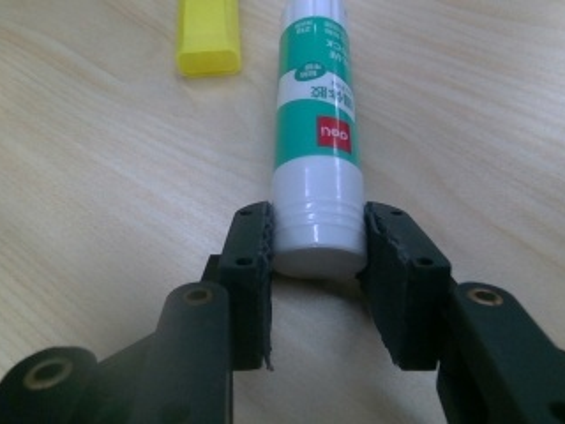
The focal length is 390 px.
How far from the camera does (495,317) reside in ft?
0.202

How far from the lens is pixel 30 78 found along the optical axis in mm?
149

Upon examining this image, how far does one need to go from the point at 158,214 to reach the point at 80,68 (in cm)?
7.7

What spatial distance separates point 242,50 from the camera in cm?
15.5

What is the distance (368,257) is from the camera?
0.286 ft

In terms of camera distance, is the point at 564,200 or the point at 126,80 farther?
the point at 126,80

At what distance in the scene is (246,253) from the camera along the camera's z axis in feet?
0.242

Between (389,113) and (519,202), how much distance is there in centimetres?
5.2

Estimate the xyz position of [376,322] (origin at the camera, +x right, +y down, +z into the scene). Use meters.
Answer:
(0.023, 0.027, 0.095)

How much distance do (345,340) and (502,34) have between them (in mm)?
143

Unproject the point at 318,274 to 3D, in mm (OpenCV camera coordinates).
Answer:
(10, 17, 104)

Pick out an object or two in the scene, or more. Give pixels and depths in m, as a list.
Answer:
- glue stick (316, 113): 0.094 m

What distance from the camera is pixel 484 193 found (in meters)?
0.124

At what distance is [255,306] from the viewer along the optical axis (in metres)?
0.072

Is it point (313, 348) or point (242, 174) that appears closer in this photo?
point (313, 348)

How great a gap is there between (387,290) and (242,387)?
4.8 centimetres

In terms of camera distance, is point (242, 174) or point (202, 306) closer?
point (202, 306)

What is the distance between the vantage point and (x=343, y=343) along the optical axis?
10.4cm
